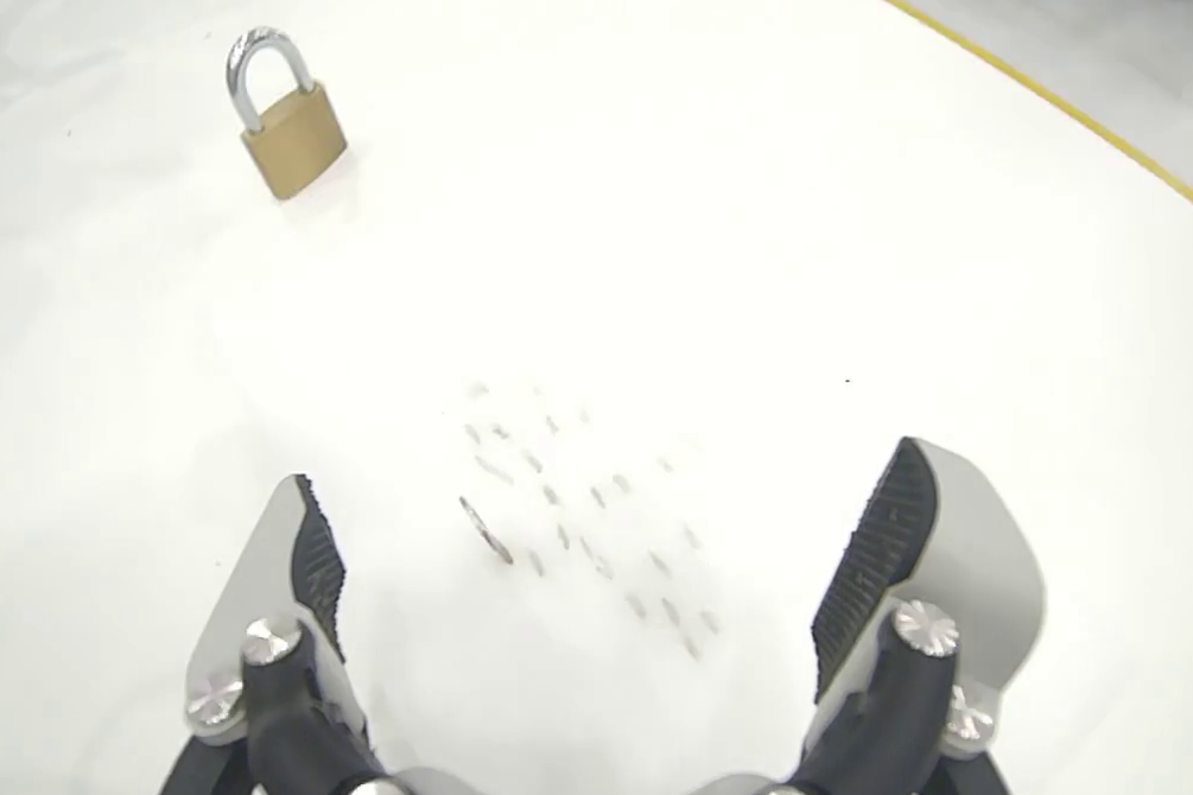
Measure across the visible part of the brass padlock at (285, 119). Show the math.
True size ~ 6.2 cm
Opposite edges: (244, 36), (315, 178)
Size in pixels = sqrt((315 - 244)**2 + (178 - 36)**2) = 159 px
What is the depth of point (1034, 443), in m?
0.203
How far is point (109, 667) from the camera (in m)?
0.171
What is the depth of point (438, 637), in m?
0.172
